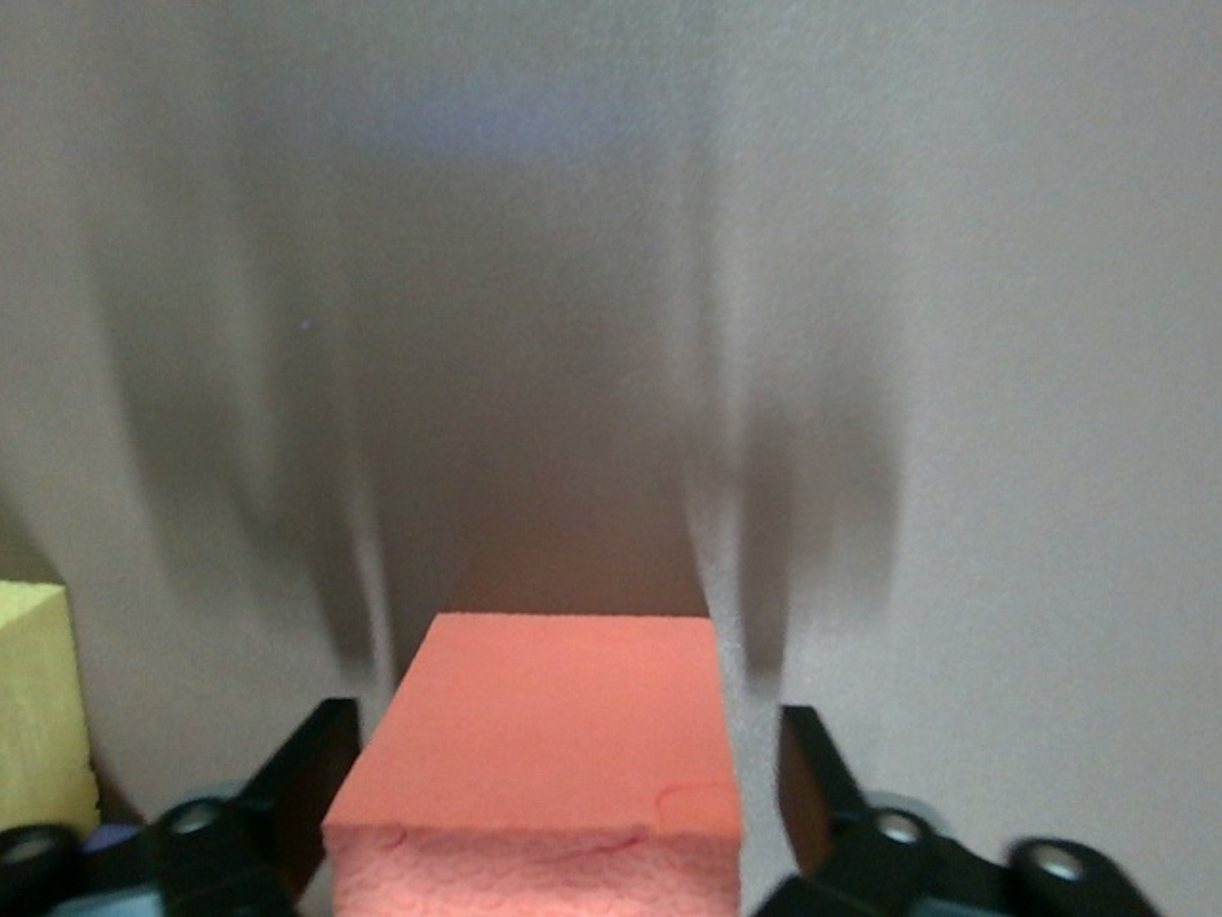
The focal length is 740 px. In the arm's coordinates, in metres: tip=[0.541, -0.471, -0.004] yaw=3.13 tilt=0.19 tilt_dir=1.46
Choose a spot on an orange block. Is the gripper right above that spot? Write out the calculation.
Orange block: at (545, 772)
Going straight down, the gripper lands at: (571, 738)
Offset right in the picture: about 0.002 m
Offset up in the picture: about 0.031 m (measured in the arm's xy plane; from this camera angle, the point appears below the landing spot)
Picture right, in the arm's axes = (cos(yaw), sin(yaw)) = (cos(3.13), sin(3.13)) = (-1.000, 0.012)
Picture up, in the arm's axes = (-sin(yaw), cos(yaw)) = (-0.012, -1.000)
Move = offset right * picture right + offset up * picture up = 0.002 * (-1.000, 0.012) + 0.031 * (-0.012, -1.000) = (-0.002, -0.031) m
Target = tip + move = (0.541, -0.471) + (-0.002, -0.031) = (0.539, -0.502) m
Length of the move = sqrt((-0.002)^2 + (-0.031)^2) = 0.031 m
Lined up (within 0.02 m)? 0.031 >= 0.02, so no
